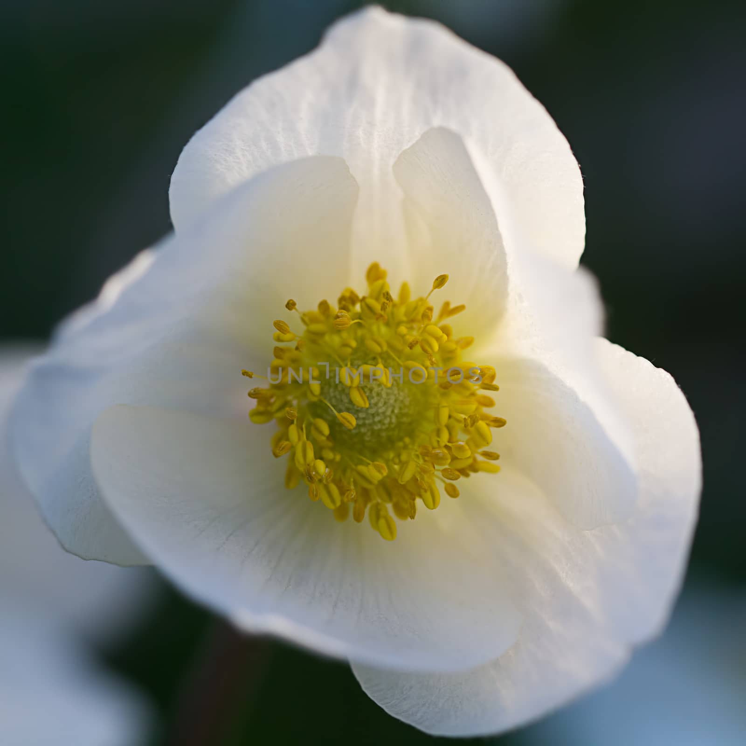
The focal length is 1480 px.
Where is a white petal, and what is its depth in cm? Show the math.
Location: (294, 547)
Edge pixels: (92, 448), (503, 648)
Size in pixels = sqrt((503 - 92)**2 + (648 - 448)**2) = 457 px
Real size ~ 3.0 cm
Depth = focal length * real size / size in pixels = 1480 * 3.0 / 457 = 9.7 cm
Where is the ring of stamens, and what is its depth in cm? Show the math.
Location: (376, 404)
Edge pixels: (294, 300), (439, 502)
Size in pixels = sqrt((439 - 294)**2 + (502 - 300)**2) = 249 px
Real size ~ 1.8 cm
Depth = focal length * real size / size in pixels = 1480 * 1.8 / 249 = 10.7 cm
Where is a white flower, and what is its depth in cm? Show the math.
Location: (312, 238)
Edge pixels: (218, 119), (557, 703)
Size in pixels = sqrt((557 - 218)**2 + (703 - 119)**2) = 675 px
Real size ~ 4.4 cm
Depth = focal length * real size / size in pixels = 1480 * 4.4 / 675 = 9.6 cm
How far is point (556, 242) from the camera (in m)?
0.10
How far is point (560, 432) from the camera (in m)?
0.10
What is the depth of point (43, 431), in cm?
9.0
